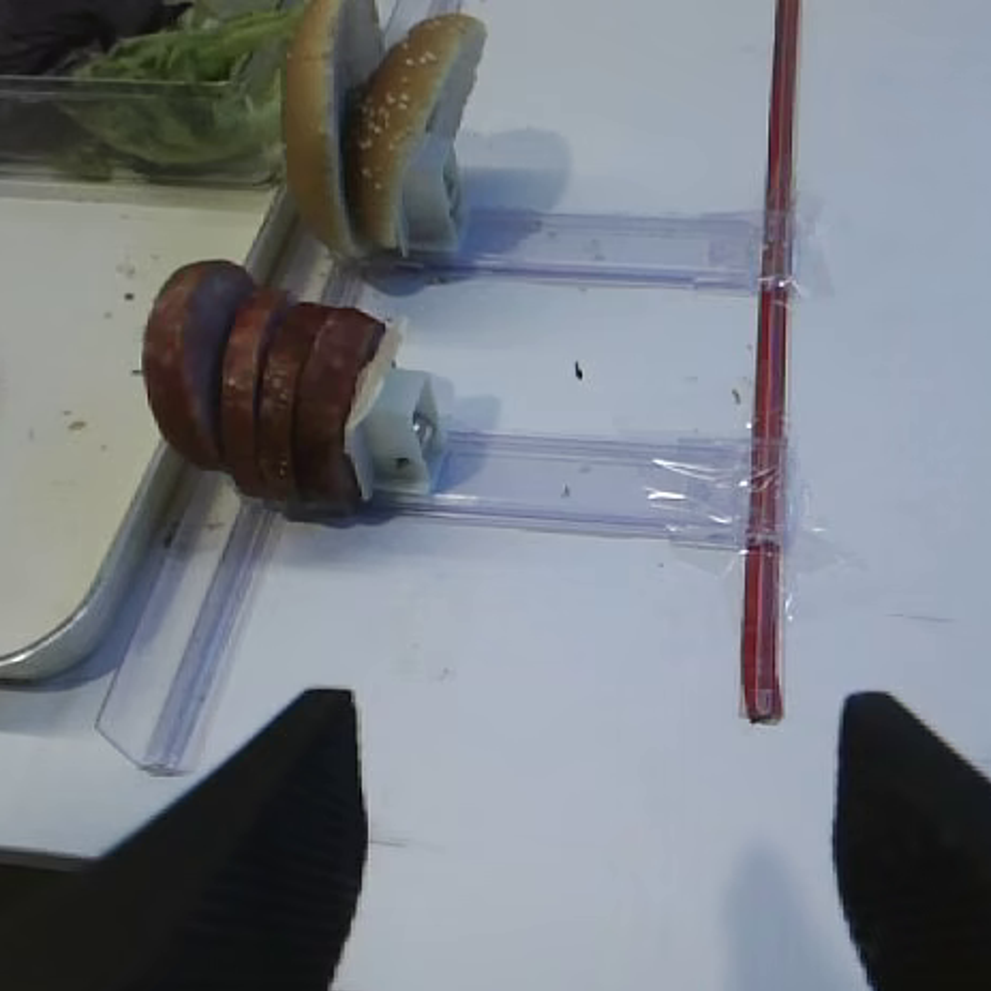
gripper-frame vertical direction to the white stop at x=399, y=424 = down
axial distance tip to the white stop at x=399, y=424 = 0.201 m
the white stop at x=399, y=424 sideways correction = left by 0.060 m
